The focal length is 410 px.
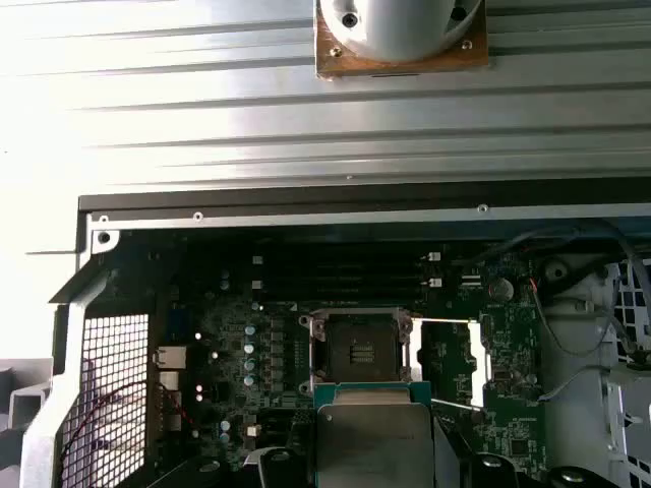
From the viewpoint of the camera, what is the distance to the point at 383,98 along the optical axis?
37.3cm

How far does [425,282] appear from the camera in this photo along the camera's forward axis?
329 millimetres

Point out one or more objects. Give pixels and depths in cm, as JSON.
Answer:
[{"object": "motherboard", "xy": [245, 356], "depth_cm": 33.7}, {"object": "cpu cover", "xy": [448, 360], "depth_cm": 32.5}]

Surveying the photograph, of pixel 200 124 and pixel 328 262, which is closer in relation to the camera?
pixel 328 262

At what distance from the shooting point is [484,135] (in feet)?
1.185

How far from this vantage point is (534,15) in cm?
37.1

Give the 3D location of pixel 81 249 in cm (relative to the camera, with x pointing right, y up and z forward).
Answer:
(-12.5, -0.1, 20.6)

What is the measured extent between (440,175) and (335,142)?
0.328 ft

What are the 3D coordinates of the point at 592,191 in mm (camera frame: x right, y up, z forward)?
(123, 26, 185)

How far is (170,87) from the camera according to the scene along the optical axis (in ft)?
1.279

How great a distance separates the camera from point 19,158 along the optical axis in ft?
1.284

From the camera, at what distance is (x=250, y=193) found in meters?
0.200

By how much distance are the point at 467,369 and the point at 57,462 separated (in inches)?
10.88

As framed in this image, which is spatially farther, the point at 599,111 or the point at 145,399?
the point at 599,111

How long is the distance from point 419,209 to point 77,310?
0.617ft

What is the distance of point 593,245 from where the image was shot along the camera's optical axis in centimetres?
33.9

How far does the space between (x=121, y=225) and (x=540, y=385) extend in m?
0.317
